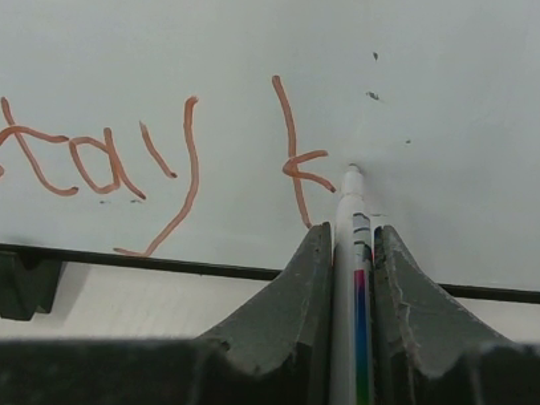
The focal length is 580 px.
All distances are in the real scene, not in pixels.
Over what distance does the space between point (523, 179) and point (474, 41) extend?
2.10 inches

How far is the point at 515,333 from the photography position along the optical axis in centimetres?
24.0

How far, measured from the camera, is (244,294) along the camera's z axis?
259 mm

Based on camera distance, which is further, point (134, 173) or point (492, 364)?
point (134, 173)

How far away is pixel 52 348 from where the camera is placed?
3.8 centimetres

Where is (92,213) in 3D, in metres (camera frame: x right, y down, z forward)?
(-0.067, 0.004, 0.235)

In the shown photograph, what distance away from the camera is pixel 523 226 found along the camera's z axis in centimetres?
19.7

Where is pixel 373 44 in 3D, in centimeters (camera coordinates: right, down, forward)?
(3.2, -4.8, 17.1)

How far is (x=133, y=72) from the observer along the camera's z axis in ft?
0.640

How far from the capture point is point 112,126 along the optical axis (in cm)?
21.0

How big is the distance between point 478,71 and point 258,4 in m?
0.070

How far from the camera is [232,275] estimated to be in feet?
0.775

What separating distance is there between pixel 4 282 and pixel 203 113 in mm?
111

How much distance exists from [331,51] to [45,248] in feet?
0.481

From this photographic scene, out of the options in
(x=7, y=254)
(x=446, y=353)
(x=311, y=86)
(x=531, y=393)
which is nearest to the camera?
(x=531, y=393)

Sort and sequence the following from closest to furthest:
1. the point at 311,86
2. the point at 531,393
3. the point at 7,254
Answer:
1. the point at 531,393
2. the point at 311,86
3. the point at 7,254

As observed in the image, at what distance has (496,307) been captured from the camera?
24.4 centimetres

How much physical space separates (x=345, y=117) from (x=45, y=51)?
0.329 feet

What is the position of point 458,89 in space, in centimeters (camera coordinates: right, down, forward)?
(6.0, -3.6, 17.3)

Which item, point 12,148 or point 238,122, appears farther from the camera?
point 12,148

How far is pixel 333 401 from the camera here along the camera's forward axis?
0.325 feet

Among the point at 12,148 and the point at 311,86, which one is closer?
the point at 311,86

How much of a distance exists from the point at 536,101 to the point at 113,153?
0.147 meters
